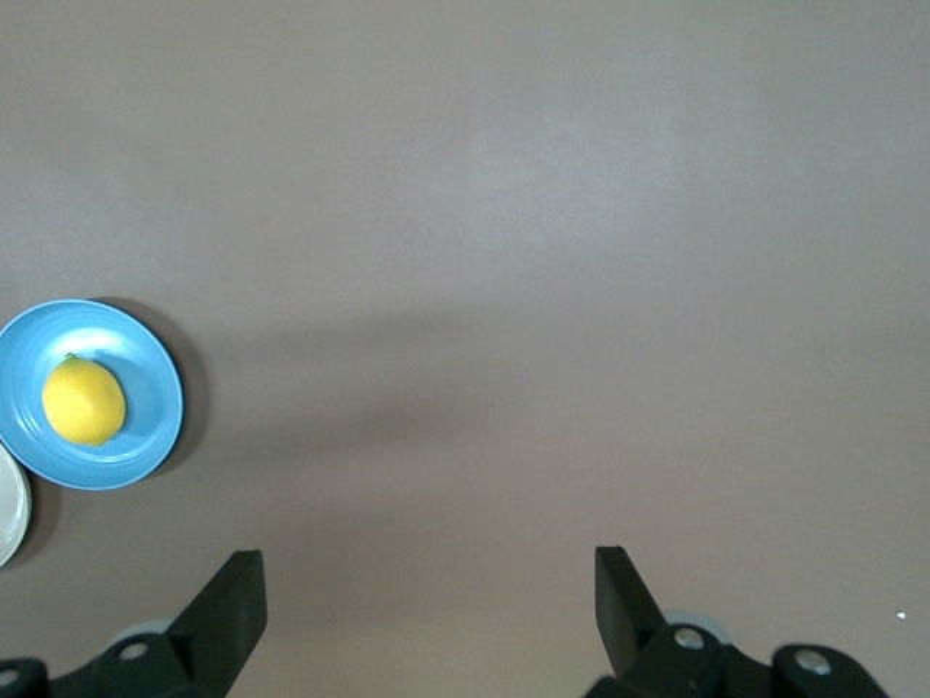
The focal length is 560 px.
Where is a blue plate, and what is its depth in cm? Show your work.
Pixel: (92, 330)
Edge pixels: (91, 301), (91, 489)
Span in pixels = 489 - 301 = 188 px
True span: about 19.6 cm
Distance from the camera = focal length * true span / span in pixels = 560 * 19.6 / 188 = 58.4 cm
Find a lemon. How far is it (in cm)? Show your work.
Pixel: (82, 396)
Edge pixels: (52, 372), (114, 433)
Span in pixels = sqrt((114 - 52)^2 + (433 - 372)^2) = 87 px
True span: about 7.9 cm
Distance from the camera = focal length * true span / span in pixels = 560 * 7.9 / 87 = 50.9 cm
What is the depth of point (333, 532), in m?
0.616
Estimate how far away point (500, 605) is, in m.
0.631
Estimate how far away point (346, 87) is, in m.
0.532
